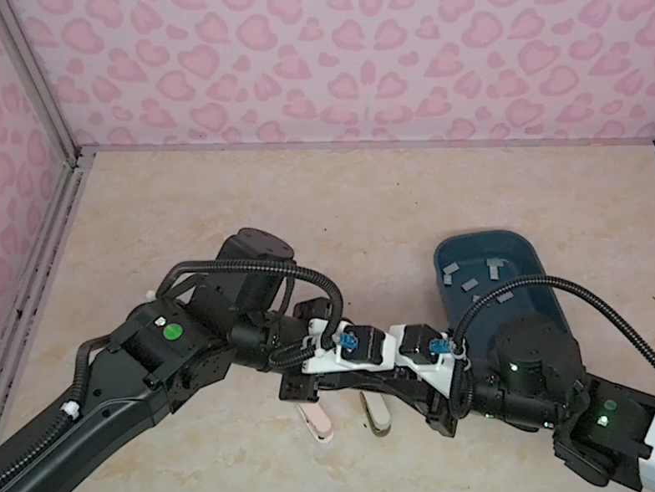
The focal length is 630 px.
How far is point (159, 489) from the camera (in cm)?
83.5
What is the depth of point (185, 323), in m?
0.525
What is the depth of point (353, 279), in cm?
104.2
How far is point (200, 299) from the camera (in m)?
0.564
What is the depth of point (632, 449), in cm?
53.4
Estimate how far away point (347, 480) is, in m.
0.842
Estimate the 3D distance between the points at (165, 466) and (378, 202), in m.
0.557
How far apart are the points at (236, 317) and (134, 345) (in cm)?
8.8
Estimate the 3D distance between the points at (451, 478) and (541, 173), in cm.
60.6
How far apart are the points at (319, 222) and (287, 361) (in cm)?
52.5
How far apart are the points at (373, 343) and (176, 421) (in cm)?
47.2
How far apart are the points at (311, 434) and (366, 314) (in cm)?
21.1
